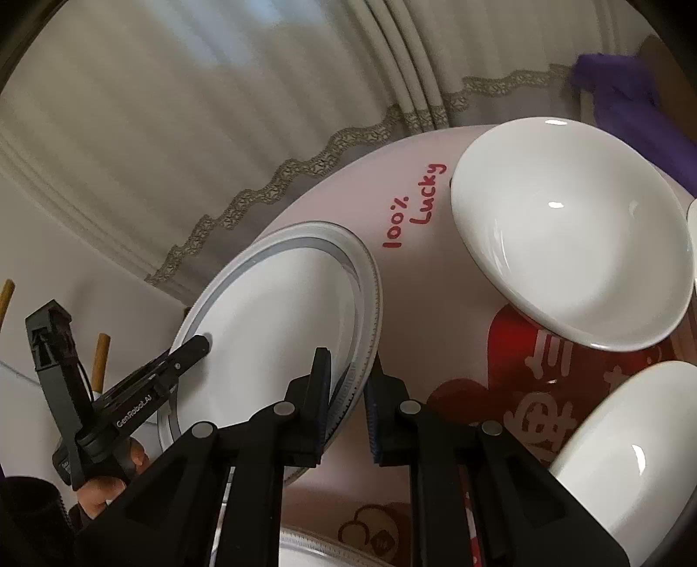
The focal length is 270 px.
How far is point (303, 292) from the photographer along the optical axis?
172 millimetres

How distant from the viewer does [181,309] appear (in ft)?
4.56

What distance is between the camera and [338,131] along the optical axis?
72.6 cm

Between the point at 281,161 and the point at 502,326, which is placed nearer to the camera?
the point at 502,326

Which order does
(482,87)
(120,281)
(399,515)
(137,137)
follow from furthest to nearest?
(120,281), (482,87), (137,137), (399,515)

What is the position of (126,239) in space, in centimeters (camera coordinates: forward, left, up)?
(83.0, 87.7, 19.4)

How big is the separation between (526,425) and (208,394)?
0.20m

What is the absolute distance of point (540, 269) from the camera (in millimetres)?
118

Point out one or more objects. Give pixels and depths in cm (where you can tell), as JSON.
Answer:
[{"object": "white bowl", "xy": [575, 236]}, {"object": "pink tablecloth", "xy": [405, 244], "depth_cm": 17.3}]

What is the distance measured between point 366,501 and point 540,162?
0.20m

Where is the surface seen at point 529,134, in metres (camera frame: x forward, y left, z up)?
(0.098, -0.098, 0.080)

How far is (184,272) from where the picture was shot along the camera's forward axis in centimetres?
106.8

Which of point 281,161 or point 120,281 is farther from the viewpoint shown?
point 120,281

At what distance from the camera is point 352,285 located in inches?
5.85

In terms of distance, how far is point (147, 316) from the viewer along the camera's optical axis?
1154mm

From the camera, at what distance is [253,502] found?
0.04 metres

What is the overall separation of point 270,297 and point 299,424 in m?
0.12

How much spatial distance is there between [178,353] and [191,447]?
14.4 cm
